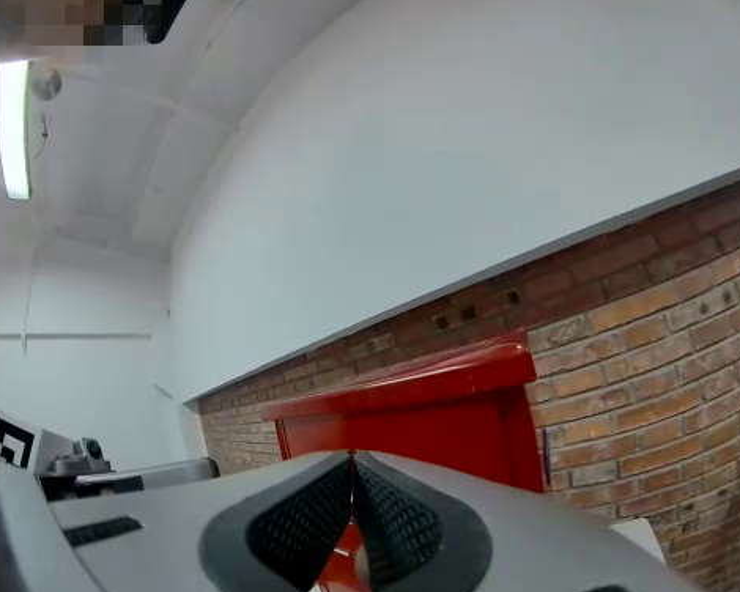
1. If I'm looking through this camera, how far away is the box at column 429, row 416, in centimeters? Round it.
17 cm
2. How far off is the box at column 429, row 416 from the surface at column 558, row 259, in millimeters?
525 mm
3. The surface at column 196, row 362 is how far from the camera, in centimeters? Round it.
136 cm
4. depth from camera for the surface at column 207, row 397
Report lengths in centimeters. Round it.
155 cm
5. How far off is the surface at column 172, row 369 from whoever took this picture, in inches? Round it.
68 in
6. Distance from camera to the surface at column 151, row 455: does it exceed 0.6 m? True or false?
true
